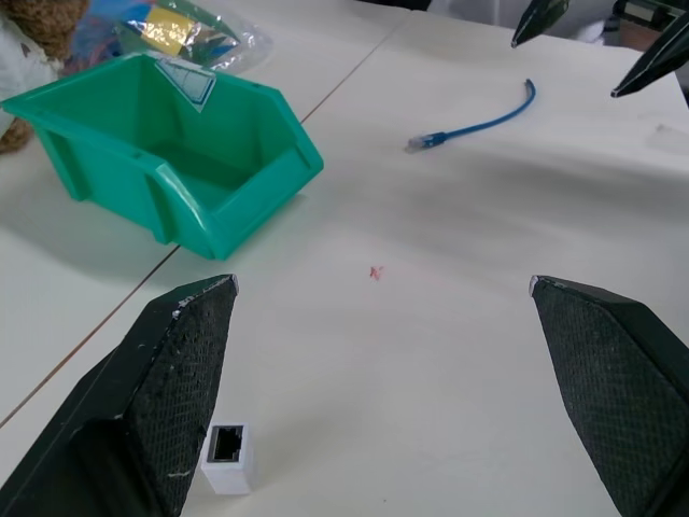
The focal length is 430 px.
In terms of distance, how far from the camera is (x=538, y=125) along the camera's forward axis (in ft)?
1.387

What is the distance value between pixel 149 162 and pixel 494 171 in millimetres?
274

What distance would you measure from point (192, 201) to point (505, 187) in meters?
0.249

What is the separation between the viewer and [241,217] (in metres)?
0.272

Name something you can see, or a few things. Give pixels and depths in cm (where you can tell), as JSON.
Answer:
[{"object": "blue cable", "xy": [479, 124]}, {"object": "white coupler", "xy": [227, 457], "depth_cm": 17.3}]

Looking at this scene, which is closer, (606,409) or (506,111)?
(606,409)

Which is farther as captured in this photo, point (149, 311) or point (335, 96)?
point (335, 96)

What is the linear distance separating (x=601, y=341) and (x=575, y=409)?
0.016 m

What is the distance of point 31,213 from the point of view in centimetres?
31.2

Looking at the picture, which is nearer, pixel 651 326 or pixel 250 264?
pixel 651 326

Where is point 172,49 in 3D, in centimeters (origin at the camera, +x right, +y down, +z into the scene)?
(-18.0, -22.1, 43.9)

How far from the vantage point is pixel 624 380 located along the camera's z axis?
0.228 feet

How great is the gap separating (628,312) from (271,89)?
276 millimetres

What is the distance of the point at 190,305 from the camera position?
0.076 metres

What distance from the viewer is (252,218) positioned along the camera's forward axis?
27.8 cm

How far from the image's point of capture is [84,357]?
0.234 meters

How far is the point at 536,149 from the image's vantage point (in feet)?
1.289

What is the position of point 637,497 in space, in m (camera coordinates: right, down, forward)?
(0.045, 0.037, 0.065)
